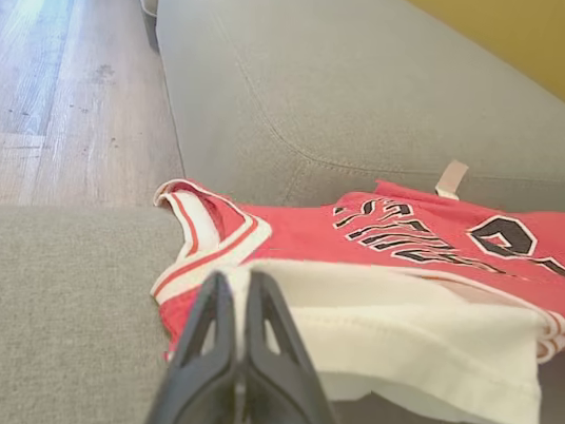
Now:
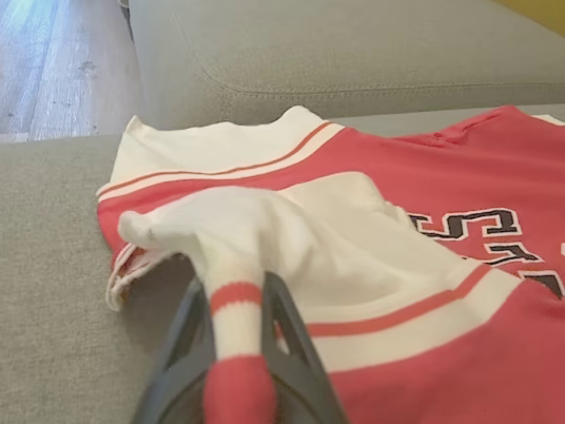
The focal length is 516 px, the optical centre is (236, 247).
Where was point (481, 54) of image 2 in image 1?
[541, 149]
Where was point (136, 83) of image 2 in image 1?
[155, 96]
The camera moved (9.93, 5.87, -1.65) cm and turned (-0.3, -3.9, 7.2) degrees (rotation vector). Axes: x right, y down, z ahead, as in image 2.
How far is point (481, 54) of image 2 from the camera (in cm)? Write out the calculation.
Match in image 1: (541, 149)
Lens distortion: small
Without the rotation = (541, 149) rotated by (0.3, 3.9, -7.2) degrees = (575, 100)
Parallax in x = 575 − 481 = 94 px
Pixels from centre = 575 − 236 = 339 px
Depth = (focal length × move right − pixels from centre × move ahead) / parallax = (516 × 9.93 − 339 × (-1.65)) / 94 = (5123.88 − (-559.35)) / 94 = 5683.23 / 94 = 60.5 cm
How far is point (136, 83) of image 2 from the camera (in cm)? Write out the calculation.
Match in image 1: (155, 96)
Lens distortion: small
Without the rotation = (155, 96) rotated by (0.3, 3.9, -7.2) degrees = (172, 104)
Parallax in x = 172 − 136 = 36 px
Pixels from centre = 172 − 236 = -64 px
Depth = (focal length × move right − pixels from centre × move ahead) / parallax = (516 × 9.93 − (-64) × (-1.65)) / 36 = (5123.88 − 105.6) / 36 = 5018.28 / 36 = 139.4 cm
